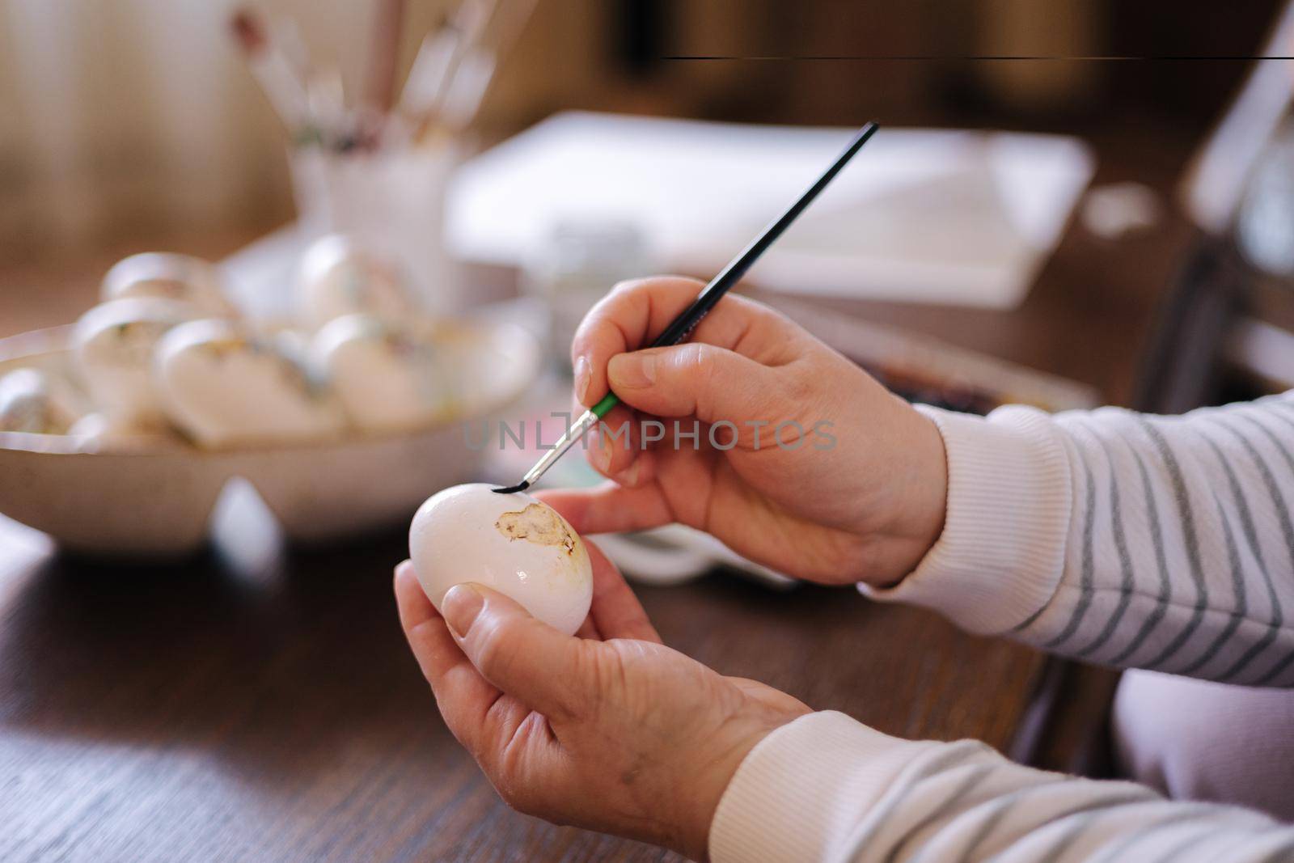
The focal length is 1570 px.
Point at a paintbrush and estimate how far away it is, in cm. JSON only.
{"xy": [699, 306], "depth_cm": 41.7}
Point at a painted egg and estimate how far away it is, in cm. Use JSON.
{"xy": [239, 388], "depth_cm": 46.7}
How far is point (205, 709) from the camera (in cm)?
41.9
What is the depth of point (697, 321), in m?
0.42
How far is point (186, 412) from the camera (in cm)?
46.9
